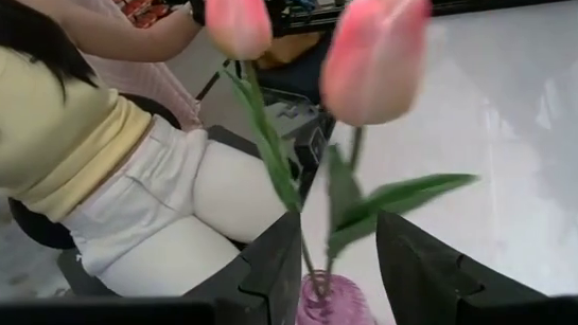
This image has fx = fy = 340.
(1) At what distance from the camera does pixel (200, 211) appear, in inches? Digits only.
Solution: 29.2
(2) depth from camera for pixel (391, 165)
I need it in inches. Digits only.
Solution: 18.9
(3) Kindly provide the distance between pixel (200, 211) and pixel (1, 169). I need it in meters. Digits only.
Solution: 0.340
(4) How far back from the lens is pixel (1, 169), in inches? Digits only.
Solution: 23.0
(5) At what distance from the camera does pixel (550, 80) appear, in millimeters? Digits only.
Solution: 493
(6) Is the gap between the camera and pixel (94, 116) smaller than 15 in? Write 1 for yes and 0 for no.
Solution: 0
